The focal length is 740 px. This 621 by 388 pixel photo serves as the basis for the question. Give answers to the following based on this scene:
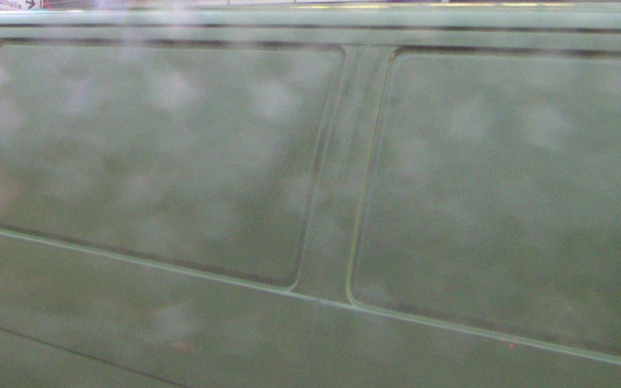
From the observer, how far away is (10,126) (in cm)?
199

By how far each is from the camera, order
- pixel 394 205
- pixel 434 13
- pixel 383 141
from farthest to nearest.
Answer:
pixel 434 13, pixel 383 141, pixel 394 205

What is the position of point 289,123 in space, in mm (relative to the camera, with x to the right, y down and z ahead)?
(-45, -136, 1468)

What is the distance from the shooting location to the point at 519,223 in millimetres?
1241

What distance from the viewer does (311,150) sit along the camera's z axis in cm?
144

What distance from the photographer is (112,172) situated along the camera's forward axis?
1616mm

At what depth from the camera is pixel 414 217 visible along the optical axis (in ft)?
4.86

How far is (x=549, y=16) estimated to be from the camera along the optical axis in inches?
55.6

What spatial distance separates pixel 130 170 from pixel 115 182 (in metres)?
0.17

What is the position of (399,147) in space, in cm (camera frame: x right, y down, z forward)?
(16, -8, 137)

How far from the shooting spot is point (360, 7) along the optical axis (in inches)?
66.3

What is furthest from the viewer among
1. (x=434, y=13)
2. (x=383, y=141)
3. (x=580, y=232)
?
(x=434, y=13)

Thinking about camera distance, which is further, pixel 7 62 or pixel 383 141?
pixel 7 62

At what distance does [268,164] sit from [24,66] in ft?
3.16

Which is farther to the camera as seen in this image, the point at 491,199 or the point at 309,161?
the point at 309,161

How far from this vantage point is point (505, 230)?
140 cm

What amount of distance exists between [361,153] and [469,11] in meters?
0.41

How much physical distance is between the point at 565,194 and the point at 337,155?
41cm

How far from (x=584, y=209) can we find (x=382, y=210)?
364 millimetres

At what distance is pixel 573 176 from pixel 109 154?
38.6 inches

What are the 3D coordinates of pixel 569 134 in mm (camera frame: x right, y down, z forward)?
(432, -98, 1275)

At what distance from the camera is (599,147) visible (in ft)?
4.56

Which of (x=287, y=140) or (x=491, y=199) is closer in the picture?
(x=491, y=199)
